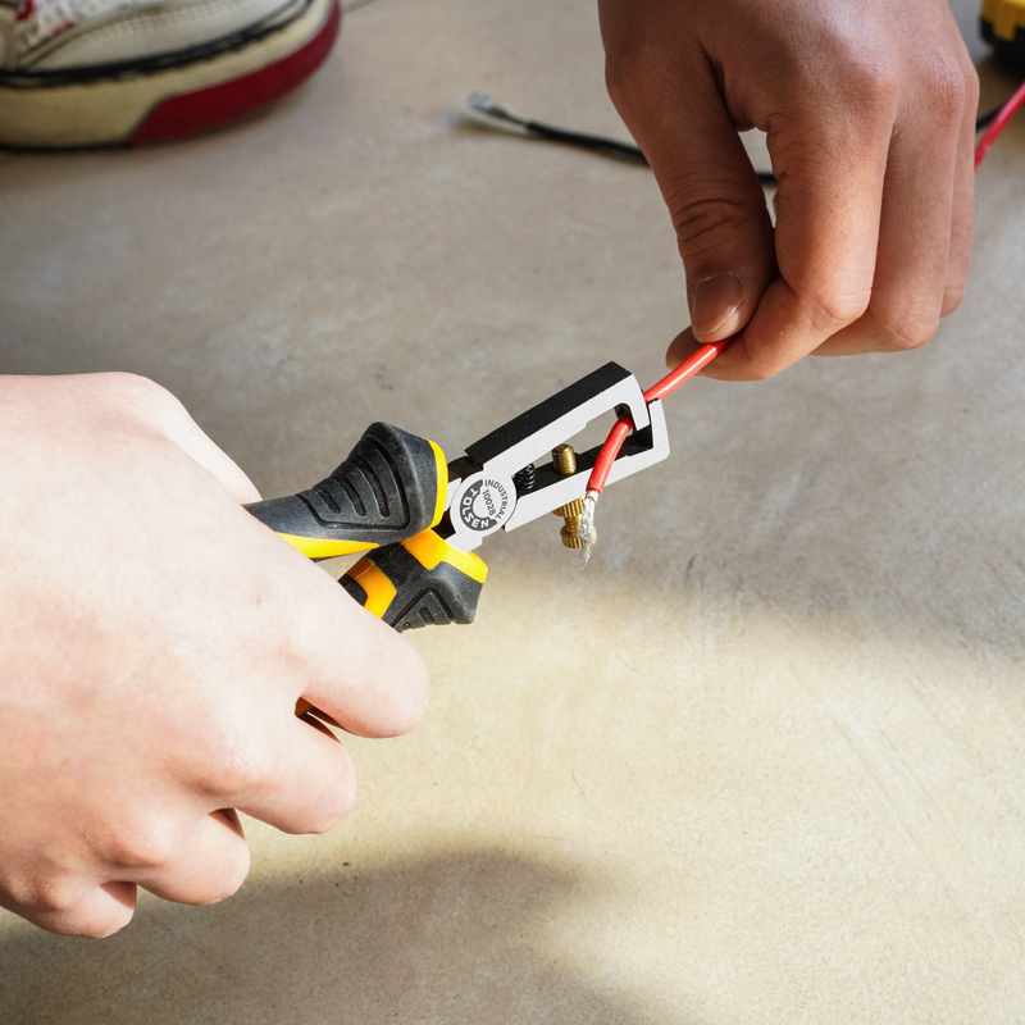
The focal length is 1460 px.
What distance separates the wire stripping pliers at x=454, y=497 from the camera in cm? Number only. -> 42.6
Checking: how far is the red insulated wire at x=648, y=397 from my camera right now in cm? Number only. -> 44.3
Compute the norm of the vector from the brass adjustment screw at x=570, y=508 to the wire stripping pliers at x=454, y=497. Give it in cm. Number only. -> 3.7
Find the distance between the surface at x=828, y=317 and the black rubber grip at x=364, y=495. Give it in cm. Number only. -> 15.0
